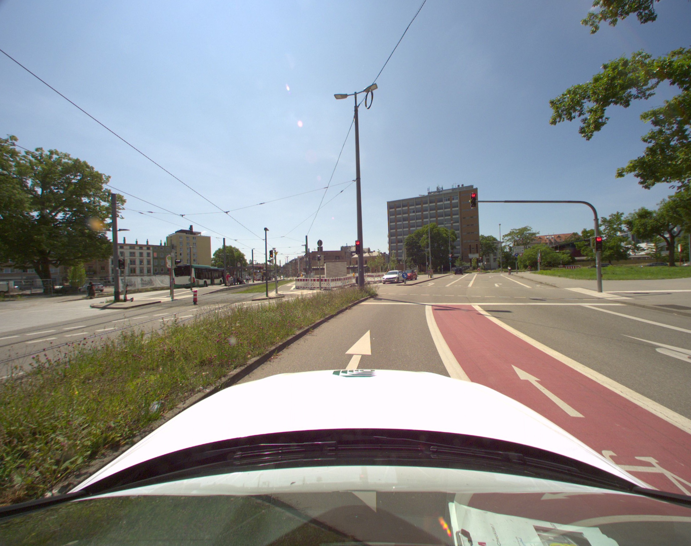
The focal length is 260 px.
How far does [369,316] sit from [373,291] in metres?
6.73

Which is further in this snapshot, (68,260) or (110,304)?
(68,260)

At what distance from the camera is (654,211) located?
130 ft

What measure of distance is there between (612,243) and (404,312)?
91.9 meters

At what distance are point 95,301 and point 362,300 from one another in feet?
76.6

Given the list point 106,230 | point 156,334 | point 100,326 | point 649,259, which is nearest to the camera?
point 156,334

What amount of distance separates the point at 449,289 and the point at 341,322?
13.4 meters

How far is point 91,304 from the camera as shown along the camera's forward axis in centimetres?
1768

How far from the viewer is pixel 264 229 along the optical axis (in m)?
17.5

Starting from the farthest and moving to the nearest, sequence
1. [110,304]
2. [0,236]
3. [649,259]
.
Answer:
[649,259], [0,236], [110,304]

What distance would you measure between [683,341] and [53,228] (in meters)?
57.9

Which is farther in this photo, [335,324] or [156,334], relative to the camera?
[335,324]

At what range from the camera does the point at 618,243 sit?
6914 centimetres

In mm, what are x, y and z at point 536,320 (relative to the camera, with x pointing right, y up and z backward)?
(5505, -1417, -7641)

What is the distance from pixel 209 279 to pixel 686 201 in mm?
44725

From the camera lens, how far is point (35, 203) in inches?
1466

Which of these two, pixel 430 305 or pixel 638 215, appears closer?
pixel 430 305

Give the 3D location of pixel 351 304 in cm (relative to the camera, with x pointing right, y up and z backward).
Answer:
(6, -141, -1107)

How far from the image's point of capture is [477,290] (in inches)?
691

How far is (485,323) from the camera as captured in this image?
7389mm

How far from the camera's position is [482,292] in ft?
53.3

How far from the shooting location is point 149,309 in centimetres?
1364

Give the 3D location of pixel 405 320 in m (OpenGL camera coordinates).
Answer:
(1.68, -1.49, -7.96)
